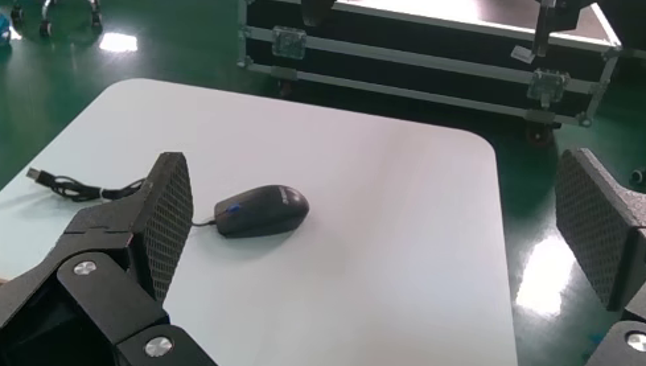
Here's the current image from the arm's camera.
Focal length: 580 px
point-to-point distance the black mouse at pixel (262, 209)–the black flight case at pixel (395, 54) ... 1.5 m
the black mouse at pixel (262, 209) depth estimate ... 0.7 m
depth difference (the black flight case at pixel (395, 54) farther than pixel (374, 243)) ... 1.3 m
viewer distance to pixel (89, 69) ... 2.3 m
